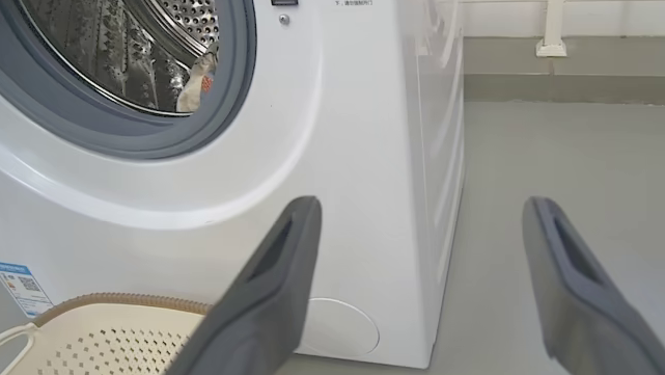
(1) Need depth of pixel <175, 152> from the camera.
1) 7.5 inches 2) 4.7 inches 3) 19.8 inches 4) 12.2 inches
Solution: 3
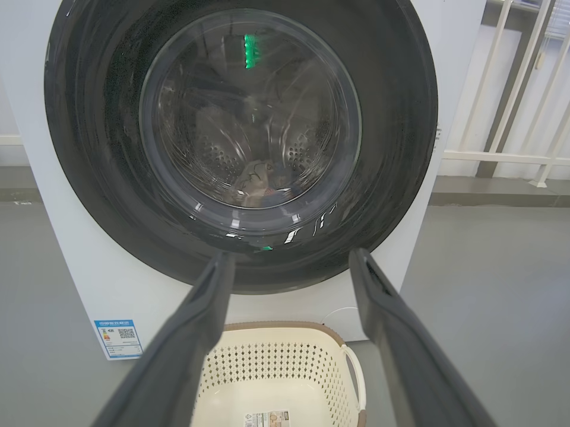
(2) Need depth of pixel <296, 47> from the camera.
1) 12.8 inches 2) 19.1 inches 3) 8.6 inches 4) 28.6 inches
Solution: 1
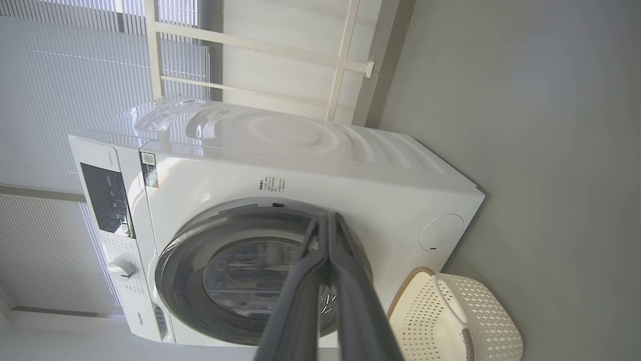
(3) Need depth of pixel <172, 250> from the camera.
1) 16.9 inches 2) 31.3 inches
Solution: 1
